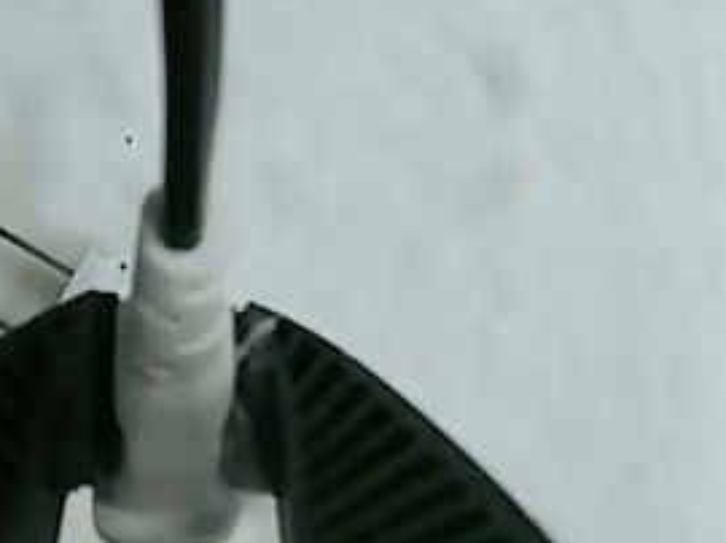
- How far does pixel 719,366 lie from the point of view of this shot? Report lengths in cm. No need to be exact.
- It's roughly 20 cm from the lens.
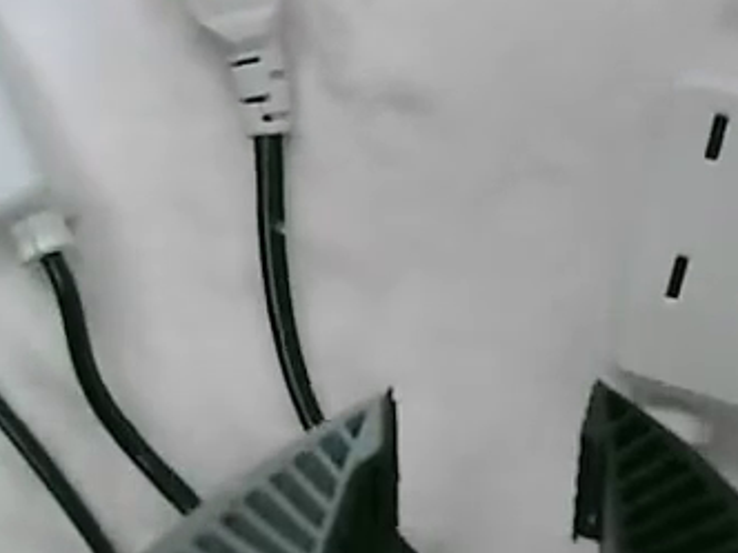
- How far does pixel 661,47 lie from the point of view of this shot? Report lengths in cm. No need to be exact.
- It's roughly 15 cm from the lens.
